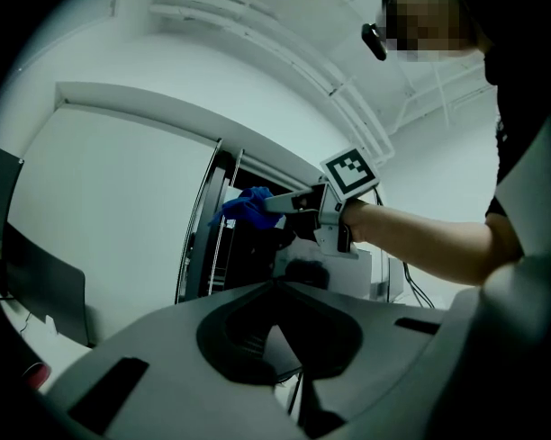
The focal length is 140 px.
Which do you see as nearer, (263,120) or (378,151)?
(263,120)

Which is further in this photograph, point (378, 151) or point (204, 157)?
point (378, 151)

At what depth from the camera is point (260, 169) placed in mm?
830

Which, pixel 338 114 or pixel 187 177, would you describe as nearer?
pixel 187 177

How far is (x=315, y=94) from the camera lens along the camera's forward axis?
3.832 feet

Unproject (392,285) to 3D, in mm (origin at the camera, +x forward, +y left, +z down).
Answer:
(823, -925, 527)

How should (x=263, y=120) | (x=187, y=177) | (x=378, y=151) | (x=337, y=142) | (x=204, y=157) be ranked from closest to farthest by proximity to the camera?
(x=187, y=177) < (x=204, y=157) < (x=263, y=120) < (x=337, y=142) < (x=378, y=151)

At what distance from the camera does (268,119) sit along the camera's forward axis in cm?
71.5

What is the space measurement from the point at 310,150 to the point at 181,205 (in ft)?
2.81

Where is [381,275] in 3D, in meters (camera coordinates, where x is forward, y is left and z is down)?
(1.289, -1.234, 0.657)

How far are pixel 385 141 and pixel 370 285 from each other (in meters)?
2.00

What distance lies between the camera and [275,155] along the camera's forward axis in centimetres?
77.5

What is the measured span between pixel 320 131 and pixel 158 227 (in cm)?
137.7

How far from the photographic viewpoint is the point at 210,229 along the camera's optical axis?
65.2 cm

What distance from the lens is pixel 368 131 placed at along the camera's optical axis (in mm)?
1342

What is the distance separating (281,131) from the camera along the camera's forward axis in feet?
2.45

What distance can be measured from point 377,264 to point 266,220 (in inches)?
62.78

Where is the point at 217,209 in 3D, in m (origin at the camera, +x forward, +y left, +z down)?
(0.686, 0.309, -0.057)

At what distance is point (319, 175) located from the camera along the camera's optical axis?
932mm

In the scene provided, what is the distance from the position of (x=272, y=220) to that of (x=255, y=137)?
61.5 centimetres

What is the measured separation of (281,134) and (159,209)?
2.474 feet

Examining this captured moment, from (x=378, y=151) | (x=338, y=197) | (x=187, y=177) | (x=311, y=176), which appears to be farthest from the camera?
(x=378, y=151)

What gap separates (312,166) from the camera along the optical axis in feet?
2.79
